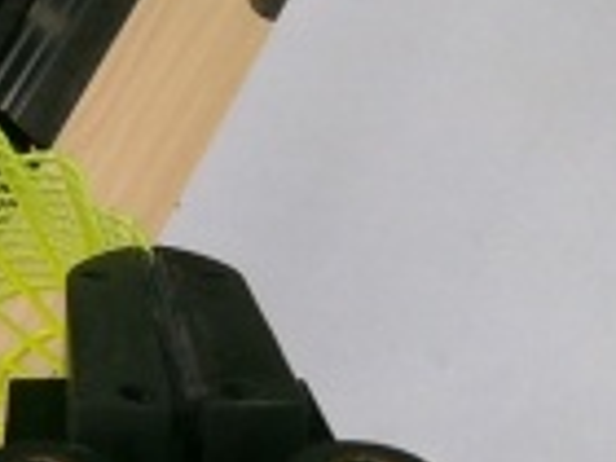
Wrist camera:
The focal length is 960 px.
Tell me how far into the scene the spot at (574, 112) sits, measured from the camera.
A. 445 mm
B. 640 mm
A. 445 mm
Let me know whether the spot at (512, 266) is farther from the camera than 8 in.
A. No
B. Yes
B. Yes
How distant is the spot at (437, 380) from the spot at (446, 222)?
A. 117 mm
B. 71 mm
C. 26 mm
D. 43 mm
B. 71 mm
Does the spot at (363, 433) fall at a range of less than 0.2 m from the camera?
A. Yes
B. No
B. No
